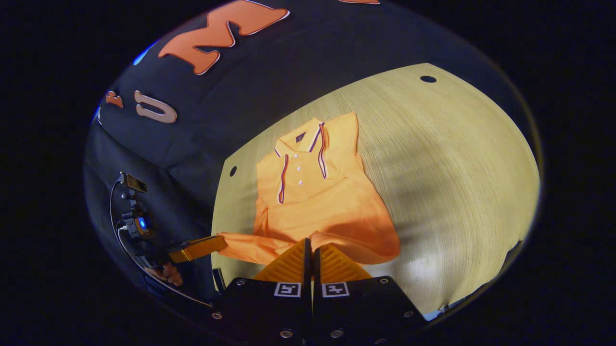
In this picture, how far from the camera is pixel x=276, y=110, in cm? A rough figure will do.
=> 53cm
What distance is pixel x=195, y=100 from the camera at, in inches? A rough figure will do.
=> 15in
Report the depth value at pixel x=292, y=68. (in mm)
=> 364mm
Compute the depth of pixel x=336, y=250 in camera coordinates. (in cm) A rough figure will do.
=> 11cm
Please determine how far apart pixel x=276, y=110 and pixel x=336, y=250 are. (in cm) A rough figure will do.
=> 57cm
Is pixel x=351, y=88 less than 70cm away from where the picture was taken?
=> Yes
